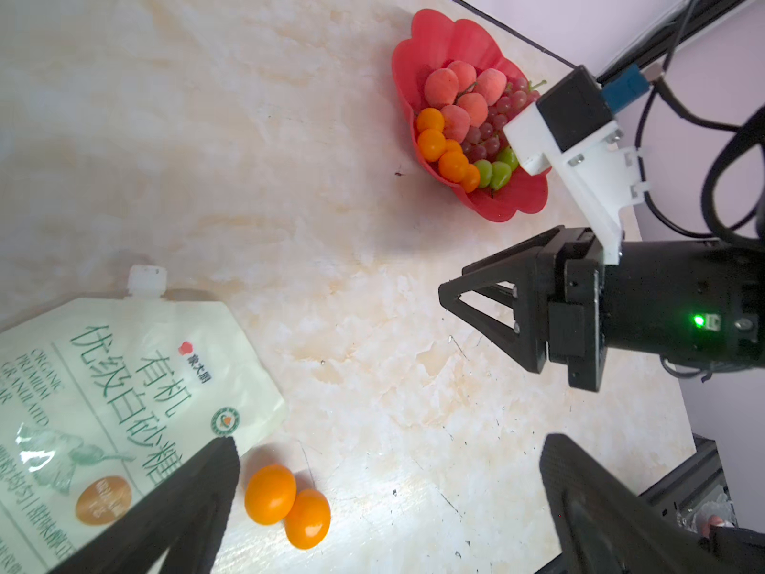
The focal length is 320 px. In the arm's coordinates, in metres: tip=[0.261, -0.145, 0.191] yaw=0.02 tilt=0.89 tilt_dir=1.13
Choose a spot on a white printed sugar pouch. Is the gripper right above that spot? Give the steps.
White printed sugar pouch: at (71, 411)
Where the gripper would land: (274, 411)
Gap right in the picture ≈ -0.114 m
Gap up in the picture ≈ 0.004 m
Picture right, in the arm's axes = (cos(yaw), sin(yaw)) = (cos(0.02), sin(0.02)) = (1.000, 0.020)
Picture up, in the arm's axes = (-sin(yaw), cos(yaw)) = (-0.020, 1.000)
Move = gap right * picture right + gap up * picture up = -0.114 * (1.000, 0.020) + 0.004 * (-0.020, 1.000) = (-0.114, 0.002) m
Target = tip + move = (0.261, -0.145) + (-0.114, 0.002) = (0.147, -0.143) m
Length of the move = sqrt((-0.114)^2 + 0.002^2) = 0.114 m
Lined up (within 0.02 m)? 0.114 >= 0.02, so no
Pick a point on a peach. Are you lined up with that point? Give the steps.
Peach: at (441, 88)
Where the gripper would land: (274, 411)
Gap right in the picture ≈ 0.152 m
Gap up in the picture ≈ 0.323 m
Picture right, in the arm's axes = (cos(yaw), sin(yaw)) = (cos(0.02), sin(0.02)) = (1.000, 0.020)
Picture up, in the arm's axes = (-sin(yaw), cos(yaw)) = (-0.020, 1.000)
Move = gap right * picture right + gap up * picture up = 0.152 * (1.000, 0.020) + 0.323 * (-0.020, 1.000) = (0.146, 0.326) m
Target = tip + move = (0.261, -0.145) + (0.146, 0.326) = (0.407, 0.181) m
Length of the move = sqrt(0.146^2 + 0.326^2) = 0.357 m
Lined up (within 0.02 m)? 0.357 >= 0.02, so no
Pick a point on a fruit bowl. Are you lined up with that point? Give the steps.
Fruit bowl: at (444, 40)
Where the gripper would land: (274, 411)
Gap right in the picture ≈ 0.159 m
Gap up in the picture ≈ 0.392 m
Picture right, in the arm's axes = (cos(yaw), sin(yaw)) = (cos(0.02), sin(0.02)) = (1.000, 0.020)
Picture up, in the arm's axes = (-sin(yaw), cos(yaw)) = (-0.020, 1.000)
Move = gap right * picture right + gap up * picture up = 0.159 * (1.000, 0.020) + 0.392 * (-0.020, 1.000) = (0.151, 0.395) m
Target = tip + move = (0.261, -0.145) + (0.151, 0.395) = (0.412, 0.250) m
Length of the move = sqrt(0.151^2 + 0.395^2) = 0.423 m
Lined up (within 0.02 m)? 0.423 >= 0.02, so no
